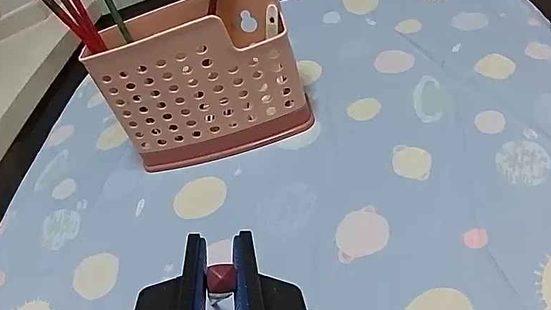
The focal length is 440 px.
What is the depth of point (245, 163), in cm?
41.9
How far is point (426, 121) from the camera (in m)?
0.374
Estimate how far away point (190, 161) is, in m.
0.448
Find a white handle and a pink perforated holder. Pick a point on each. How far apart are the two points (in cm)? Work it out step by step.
White handle: at (272, 20), depth ≈ 41.1 cm
Pink perforated holder: at (201, 82), depth ≈ 39.1 cm
Offset in the image plane ≈ 9.2 cm
Depth offset = 41.1 - 39.1 = 2.0 cm
Straight-line distance = √(offset in the image plane² + depth offset²) = √(9.2² + 2.0²) = 9.4 cm
